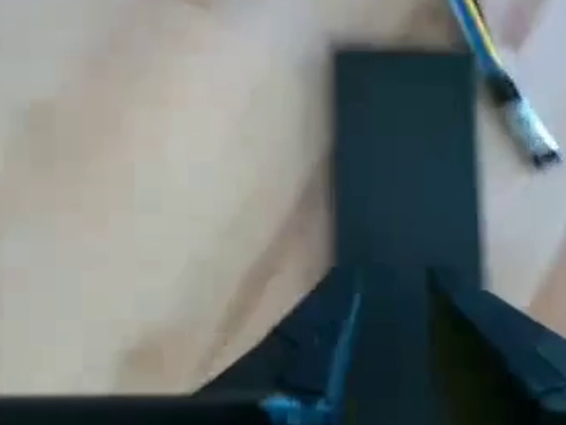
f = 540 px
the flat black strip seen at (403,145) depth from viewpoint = 17.0 cm
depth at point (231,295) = 17.6 cm
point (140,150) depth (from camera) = 18.5 cm
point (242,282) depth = 17.7 cm
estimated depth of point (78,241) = 18.1 cm
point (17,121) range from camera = 18.8 cm
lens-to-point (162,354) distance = 17.5 cm
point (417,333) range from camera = 16.6 cm
